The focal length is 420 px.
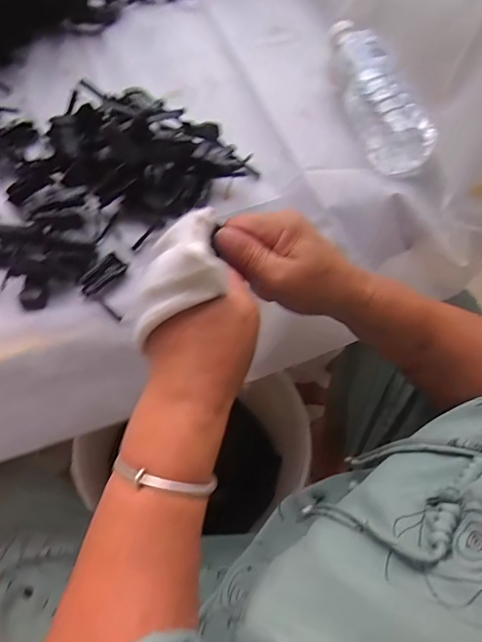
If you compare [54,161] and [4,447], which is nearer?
[4,447]

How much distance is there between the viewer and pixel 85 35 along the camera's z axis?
54.4cm

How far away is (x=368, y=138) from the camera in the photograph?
472 millimetres

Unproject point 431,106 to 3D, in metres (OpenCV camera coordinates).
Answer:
(0.190, -0.214, 0.418)

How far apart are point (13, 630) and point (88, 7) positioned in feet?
2.312

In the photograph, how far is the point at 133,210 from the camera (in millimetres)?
415

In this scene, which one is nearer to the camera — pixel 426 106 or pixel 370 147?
pixel 426 106

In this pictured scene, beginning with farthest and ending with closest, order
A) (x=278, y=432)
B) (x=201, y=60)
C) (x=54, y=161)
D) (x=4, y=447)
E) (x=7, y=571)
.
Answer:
(x=278, y=432)
(x=201, y=60)
(x=54, y=161)
(x=7, y=571)
(x=4, y=447)

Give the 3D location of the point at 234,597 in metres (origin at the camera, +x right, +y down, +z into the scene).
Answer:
(-0.005, 0.203, 0.307)

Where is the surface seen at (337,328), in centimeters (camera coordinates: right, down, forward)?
(8.3, 0.7, 36.1)

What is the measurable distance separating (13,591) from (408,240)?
490 millimetres

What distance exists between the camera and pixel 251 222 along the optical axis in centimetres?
29.2

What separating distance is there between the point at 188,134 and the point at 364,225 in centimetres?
20.5

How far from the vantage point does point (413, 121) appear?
0.432m

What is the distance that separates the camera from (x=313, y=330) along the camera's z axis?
0.358 meters

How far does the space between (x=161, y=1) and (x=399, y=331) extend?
1.922 ft

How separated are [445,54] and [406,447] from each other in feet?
1.628

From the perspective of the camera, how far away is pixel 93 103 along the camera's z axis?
430 millimetres

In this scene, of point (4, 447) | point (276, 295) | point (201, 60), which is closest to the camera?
point (276, 295)

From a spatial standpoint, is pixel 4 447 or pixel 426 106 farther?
pixel 426 106

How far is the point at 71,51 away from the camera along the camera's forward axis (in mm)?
535

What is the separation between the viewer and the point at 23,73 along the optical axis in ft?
1.657

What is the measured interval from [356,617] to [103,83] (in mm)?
587
